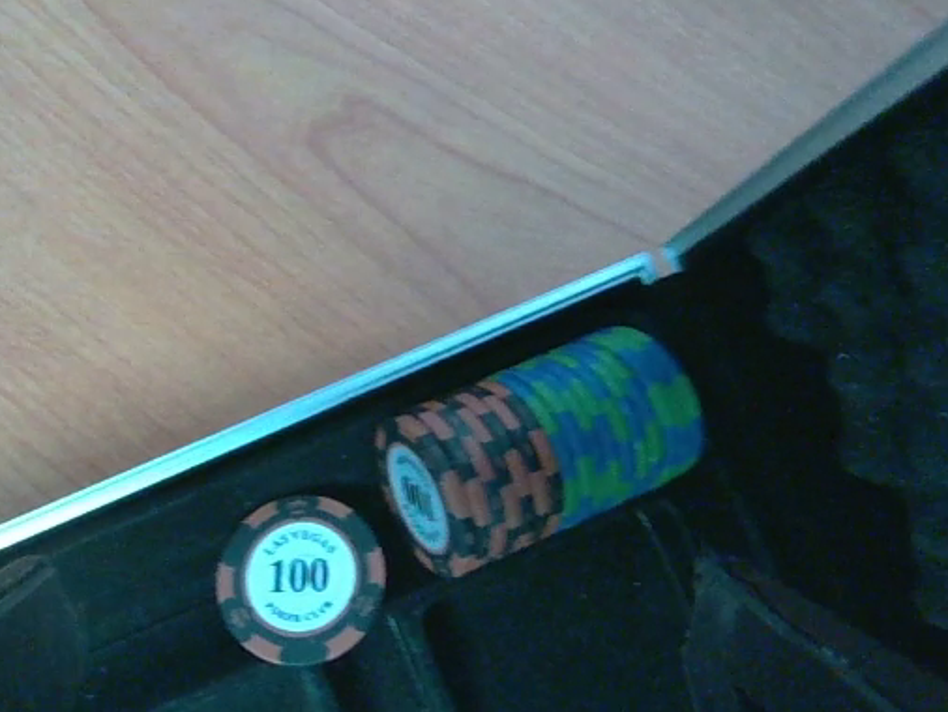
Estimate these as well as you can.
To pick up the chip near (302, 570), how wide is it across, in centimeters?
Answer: 4.0
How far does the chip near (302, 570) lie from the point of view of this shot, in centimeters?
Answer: 17.5
